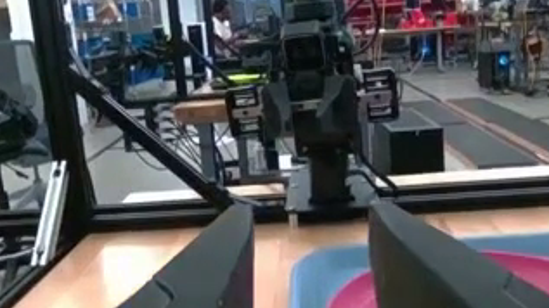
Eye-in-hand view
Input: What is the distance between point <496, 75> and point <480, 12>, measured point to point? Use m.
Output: Approximately 0.60 m
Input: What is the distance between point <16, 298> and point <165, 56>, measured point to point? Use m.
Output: Approximately 2.29 m
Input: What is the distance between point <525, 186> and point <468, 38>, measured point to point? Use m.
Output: Approximately 5.09 m
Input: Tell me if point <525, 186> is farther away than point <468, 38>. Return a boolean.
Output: False
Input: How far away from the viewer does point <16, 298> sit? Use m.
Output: Approximately 0.59 m
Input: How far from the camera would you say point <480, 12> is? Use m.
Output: Approximately 5.20 m
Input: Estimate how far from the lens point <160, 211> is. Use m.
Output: Approximately 0.78 m
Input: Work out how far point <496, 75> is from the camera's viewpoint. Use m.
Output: Approximately 5.26 m
